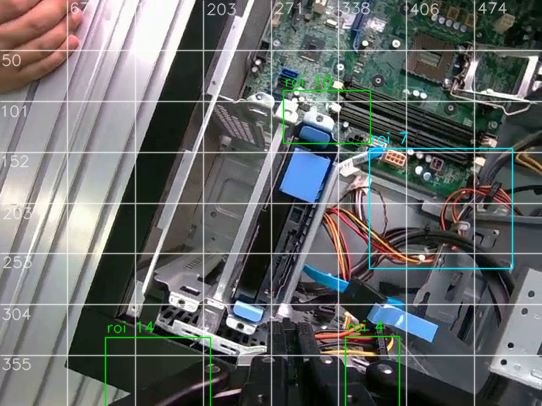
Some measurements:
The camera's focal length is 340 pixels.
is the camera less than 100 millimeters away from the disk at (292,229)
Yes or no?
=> No
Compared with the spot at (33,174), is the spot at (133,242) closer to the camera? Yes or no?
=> Yes
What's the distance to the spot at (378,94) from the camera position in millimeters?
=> 317
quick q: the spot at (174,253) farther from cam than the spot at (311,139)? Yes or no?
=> Yes
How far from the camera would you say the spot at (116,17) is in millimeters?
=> 348
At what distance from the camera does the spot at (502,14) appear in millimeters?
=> 317
